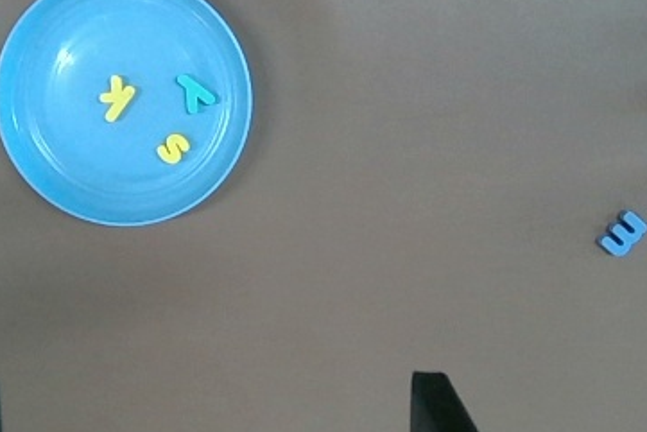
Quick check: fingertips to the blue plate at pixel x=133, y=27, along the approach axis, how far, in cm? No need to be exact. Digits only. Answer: 39
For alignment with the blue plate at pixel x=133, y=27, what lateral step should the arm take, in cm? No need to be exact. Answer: 8 to the left
